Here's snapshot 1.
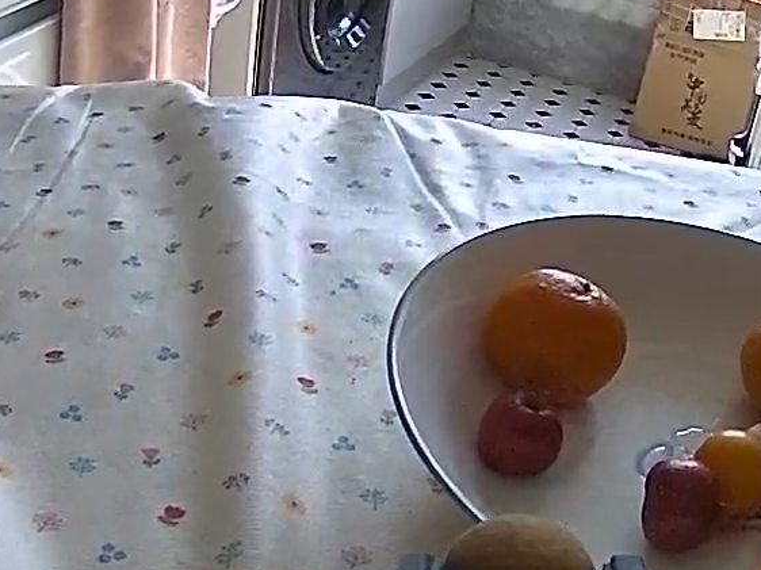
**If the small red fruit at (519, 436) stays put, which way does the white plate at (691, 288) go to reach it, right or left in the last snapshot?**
Left

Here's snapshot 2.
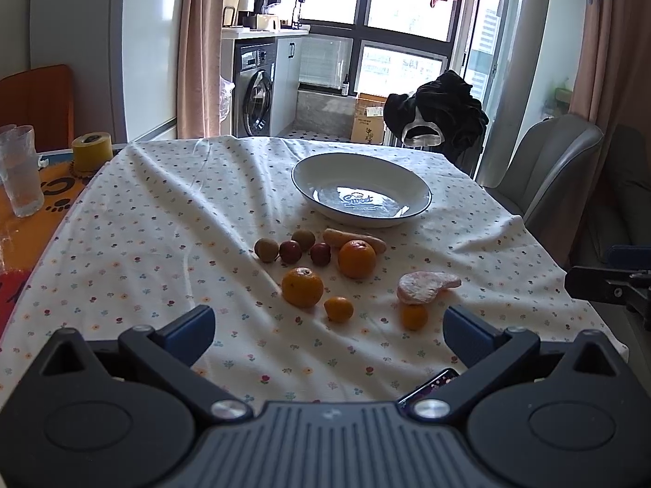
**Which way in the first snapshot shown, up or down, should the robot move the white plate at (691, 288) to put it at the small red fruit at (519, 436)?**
Down

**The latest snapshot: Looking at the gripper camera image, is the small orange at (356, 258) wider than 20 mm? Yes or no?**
Yes

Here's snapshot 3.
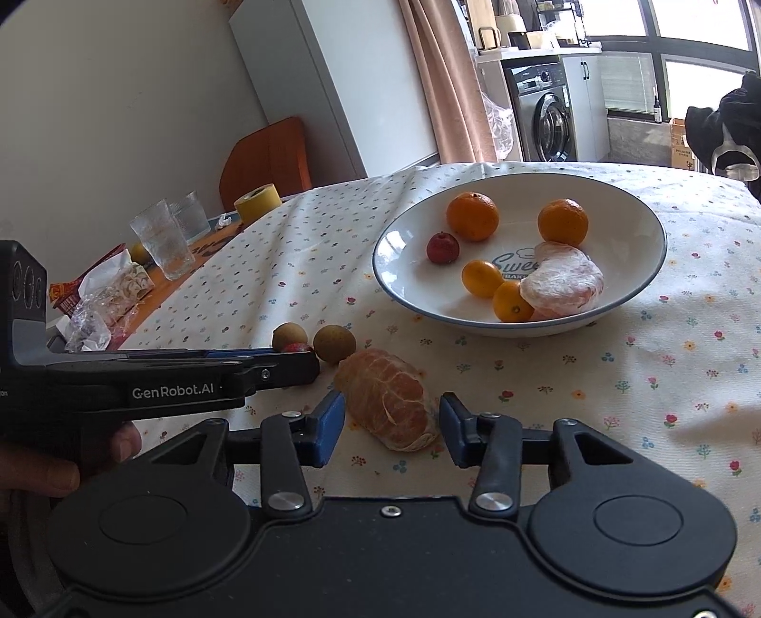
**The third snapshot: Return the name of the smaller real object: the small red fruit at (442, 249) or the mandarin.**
The small red fruit

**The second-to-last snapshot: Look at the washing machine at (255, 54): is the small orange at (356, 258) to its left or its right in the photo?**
Right

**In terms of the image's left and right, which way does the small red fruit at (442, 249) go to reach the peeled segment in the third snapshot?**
Right

